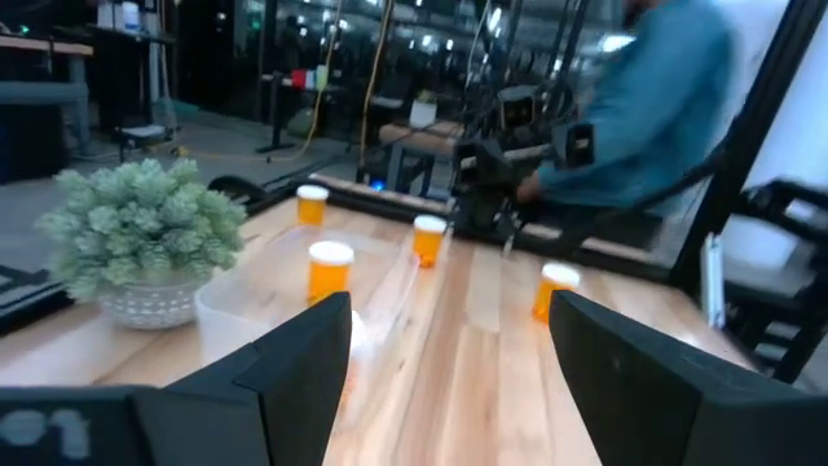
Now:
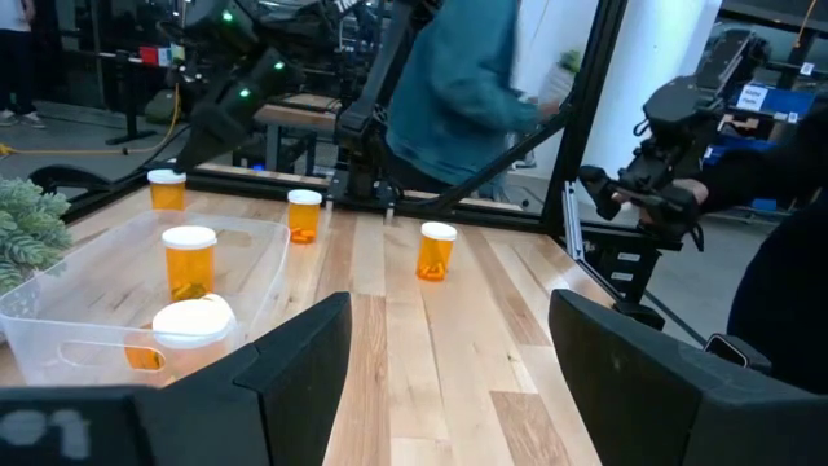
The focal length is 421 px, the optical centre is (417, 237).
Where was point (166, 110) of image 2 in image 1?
[304, 125]
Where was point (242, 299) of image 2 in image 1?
[368, 316]
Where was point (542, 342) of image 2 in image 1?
hidden
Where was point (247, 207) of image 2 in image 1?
[375, 227]
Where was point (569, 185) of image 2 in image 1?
[713, 238]
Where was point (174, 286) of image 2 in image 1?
[311, 294]
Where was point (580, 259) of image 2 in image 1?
[718, 322]
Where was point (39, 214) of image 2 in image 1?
[226, 221]
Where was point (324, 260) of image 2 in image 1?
[441, 287]
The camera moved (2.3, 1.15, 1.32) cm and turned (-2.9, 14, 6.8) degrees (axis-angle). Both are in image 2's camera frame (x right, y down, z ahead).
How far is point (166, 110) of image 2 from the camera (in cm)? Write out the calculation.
Match in image 1: (304, 125)
Lens distortion: small
With the camera's turn undone = (304, 125) rotated by (2.9, -14, -6.8) degrees = (165, 111)
Disparity in x = 165 − 166 = -1 px, too small to triangulate
Depth ≈ 349.7 cm
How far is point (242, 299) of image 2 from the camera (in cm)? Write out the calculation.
Match in image 1: (368, 316)
Lens distortion: small
With the camera's turn undone = (368, 316) rotated by (2.9, -14, -6.8) degrees = (269, 310)
Disparity in x = 269 − 242 = 27 px
Pixels from centre = 269 − 417 = -148 px
Depth = (focal length × move right − pixels from centre × move ahead) ÷ disparity = (421 × 2.3 − (-148) × 1.32) ÷ 27 = (968.3 − (-195.36)) ÷ 27 = 1163.66 ÷ 27 = 43.1 cm
